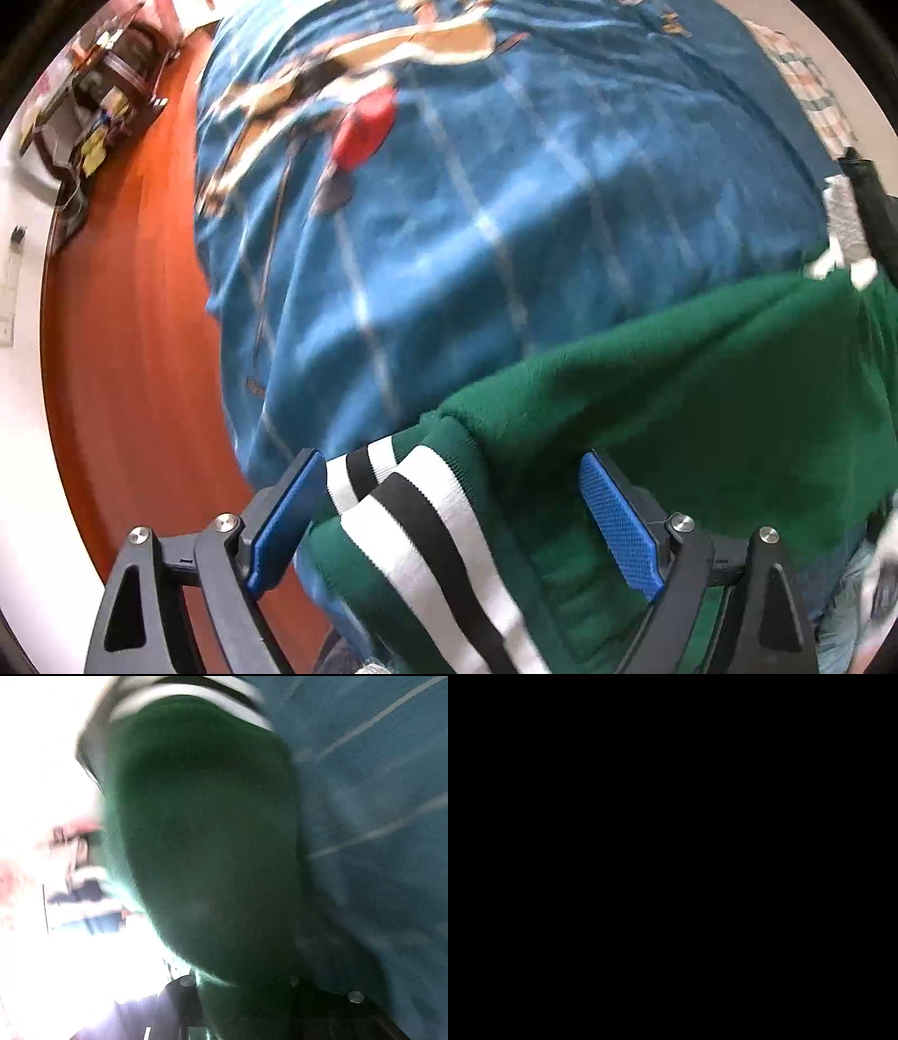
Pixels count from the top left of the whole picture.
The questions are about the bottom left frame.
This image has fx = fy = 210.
I want to know how far the sweater seen at (x=205, y=840) is from the camera. Answer in metres. Just the number.

0.092

Is the spot at (x=238, y=864) less than 0.04 meters out from the lens? (Y/N)

N

Depth of the spot at (x=344, y=918) from the viewer in metres? Just the number.

0.099

How far does the spot at (x=238, y=864) sit from the sweater seen at (x=205, y=840) in metres? Just the number.

0.018

Let me know whether the spot at (x=359, y=883) is farther from the camera than 0.045 meters. (Y/N)

Y

Give me the depth of the spot at (x=224, y=818). Answer in metres. Just the number.

0.093

Tell me the distance from the viewpoint to the spot at (x=316, y=734). Answer in metres. Just the number.

0.098

